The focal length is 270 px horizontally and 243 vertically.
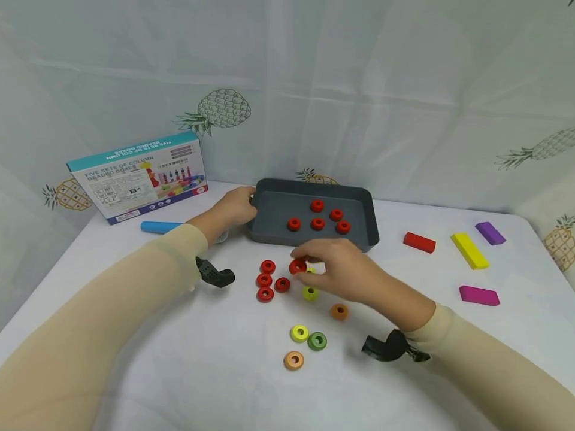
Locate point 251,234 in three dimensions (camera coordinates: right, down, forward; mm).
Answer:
(-75, 44, 575)

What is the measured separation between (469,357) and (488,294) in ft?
0.839

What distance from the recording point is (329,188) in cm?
66.1

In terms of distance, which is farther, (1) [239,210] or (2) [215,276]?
(1) [239,210]

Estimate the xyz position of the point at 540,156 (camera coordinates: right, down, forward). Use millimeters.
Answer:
(488, -127, 533)

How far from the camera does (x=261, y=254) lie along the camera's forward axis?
0.550 metres

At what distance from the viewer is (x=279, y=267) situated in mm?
518

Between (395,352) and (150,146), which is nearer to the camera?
(395,352)

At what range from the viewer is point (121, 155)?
0.474m

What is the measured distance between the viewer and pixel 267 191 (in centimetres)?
65.0

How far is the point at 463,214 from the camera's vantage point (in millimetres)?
651

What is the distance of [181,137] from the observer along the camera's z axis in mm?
523

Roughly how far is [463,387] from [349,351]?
0.501ft

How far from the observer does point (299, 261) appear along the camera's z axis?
43.5 cm

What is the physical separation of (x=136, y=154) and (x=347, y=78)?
1.256 ft

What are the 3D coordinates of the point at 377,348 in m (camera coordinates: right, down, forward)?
(0.119, 0.195, 0.363)

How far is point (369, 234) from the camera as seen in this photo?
1.961ft

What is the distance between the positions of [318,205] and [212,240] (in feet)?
0.930

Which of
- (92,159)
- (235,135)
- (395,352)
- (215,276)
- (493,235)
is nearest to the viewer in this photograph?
(395,352)

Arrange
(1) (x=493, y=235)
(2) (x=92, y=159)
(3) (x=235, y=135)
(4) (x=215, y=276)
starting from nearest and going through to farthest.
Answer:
(4) (x=215, y=276) < (2) (x=92, y=159) < (3) (x=235, y=135) < (1) (x=493, y=235)

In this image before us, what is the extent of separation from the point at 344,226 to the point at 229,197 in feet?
0.837

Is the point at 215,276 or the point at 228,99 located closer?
the point at 215,276

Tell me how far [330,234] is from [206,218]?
28.2 cm
